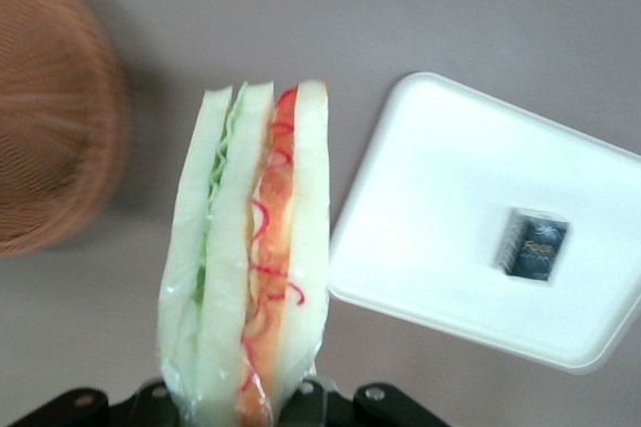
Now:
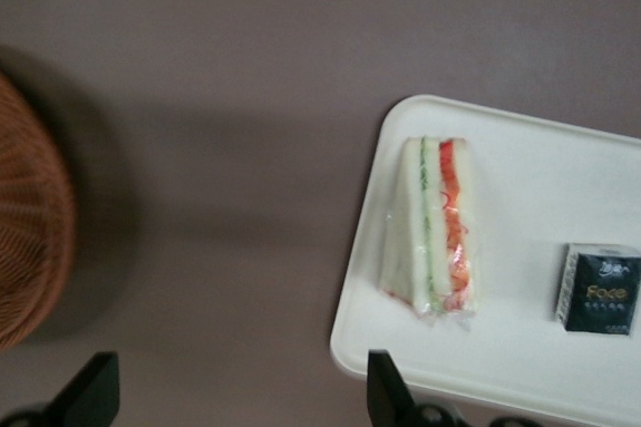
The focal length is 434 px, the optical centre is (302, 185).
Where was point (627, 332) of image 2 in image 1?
[546, 279]
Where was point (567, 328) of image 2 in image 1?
[506, 272]
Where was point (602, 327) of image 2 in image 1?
[530, 273]
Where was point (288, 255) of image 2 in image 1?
hidden
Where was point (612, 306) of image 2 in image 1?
[540, 257]
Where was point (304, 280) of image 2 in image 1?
hidden
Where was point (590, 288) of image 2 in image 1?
[527, 242]
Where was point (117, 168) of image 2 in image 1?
[153, 97]
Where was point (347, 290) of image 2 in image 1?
[340, 227]
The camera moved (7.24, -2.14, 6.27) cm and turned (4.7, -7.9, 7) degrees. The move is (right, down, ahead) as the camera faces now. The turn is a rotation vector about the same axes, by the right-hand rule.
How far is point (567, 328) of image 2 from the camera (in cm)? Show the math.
In image 1: (506, 272)
Lens distortion: small
Corrected for the turn = (506, 272) rotated by (-4.7, 7.9, -7) degrees = (602, 286)
Disparity in y = 286 − 328 = -42 px
Pixels from centre = 286 − 185 = 101 px
Depth = (focal length × move down − pixels from centre × move ahead) ÷ disparity = (434 × (-2.14) − 101 × 6.27) ÷ (-42) = (-928.76 − 633.27) ÷ (-42) = -1562.03 ÷ (-42) = 37.2 cm
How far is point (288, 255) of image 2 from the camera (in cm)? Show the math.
In image 1: hidden, so can't triangulate
Depth ≈ 39.7 cm
